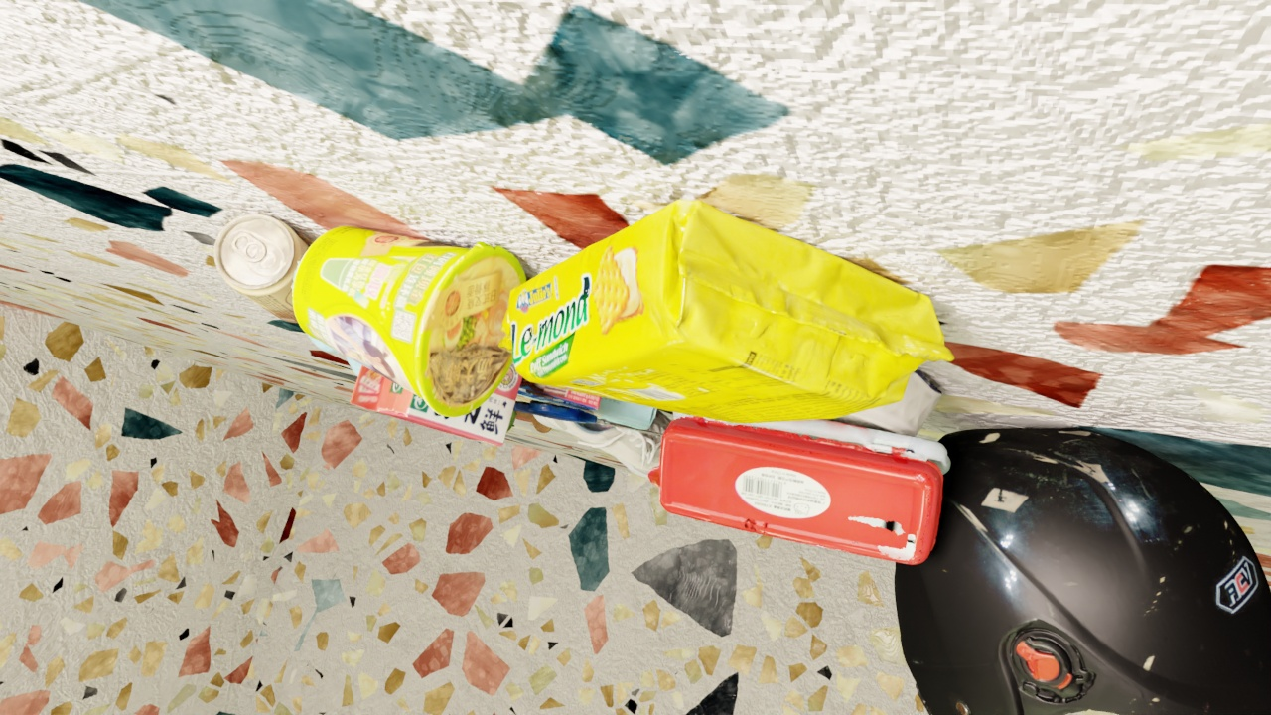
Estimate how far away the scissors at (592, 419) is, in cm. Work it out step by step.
Edges: (515, 410), (657, 416)
True size parallel to the image plane ≈ 13.9 cm
Size in the image = √((657 − 515)² + (416 − 410)²) = 142 px
Focal length ≈ 910 px
Distance from the camera = focal length × true size ÷ size in the image = 910 × 13.9 ÷ 142 = 89.1 cm
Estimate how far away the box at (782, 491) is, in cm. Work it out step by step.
Edges: (661, 447), (940, 508)
True size parallel to the image plane ≈ 21.2 cm
Size in the image = √((940 − 661)² + (508 − 447)²) = 286 px
Distance from the camera = focal length × true size ÷ size in the image = 910 × 21.2 ÷ 286 = 67.5 cm
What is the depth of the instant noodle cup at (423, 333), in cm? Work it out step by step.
Edges: (292, 296), (506, 334)
True size parallel to the image plane ≈ 14.2 cm
Size in the image = √((506 − 292)² + (334 − 296)²) = 217 px
Distance from the camera = focal length × true size ÷ size in the image = 910 × 14.2 ÷ 217 = 59.5 cm
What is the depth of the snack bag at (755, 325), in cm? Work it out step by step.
Edges: (539, 273), (950, 359)
True size parallel to the image plane ≈ 23.7 cm
Size in the image = √((950 − 539)² + (359 − 273)²) = 420 px
Distance from the camera = focal length × true size ÷ size in the image = 910 × 23.7 ÷ 420 = 51.4 cm
